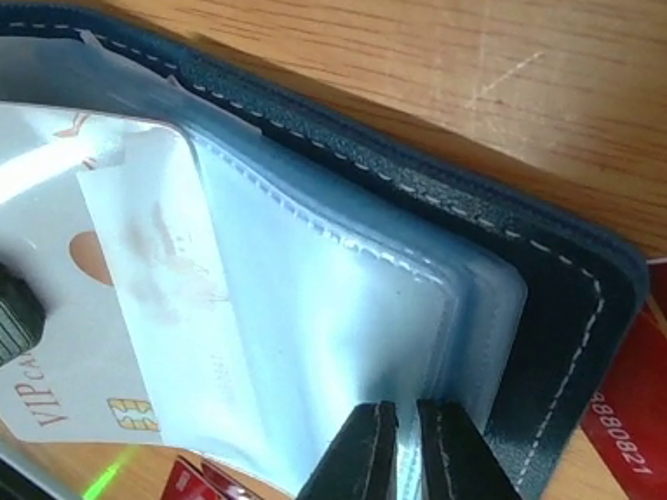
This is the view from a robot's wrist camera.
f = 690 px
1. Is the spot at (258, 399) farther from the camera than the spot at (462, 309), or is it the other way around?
the spot at (258, 399)
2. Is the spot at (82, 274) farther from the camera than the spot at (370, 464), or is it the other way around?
the spot at (82, 274)
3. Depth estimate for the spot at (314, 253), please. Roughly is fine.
8 cm
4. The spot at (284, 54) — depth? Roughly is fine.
8 cm
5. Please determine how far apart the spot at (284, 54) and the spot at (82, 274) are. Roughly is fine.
6 cm
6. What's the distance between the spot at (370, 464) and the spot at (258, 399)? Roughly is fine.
5 cm
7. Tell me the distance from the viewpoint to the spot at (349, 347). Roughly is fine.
9 cm
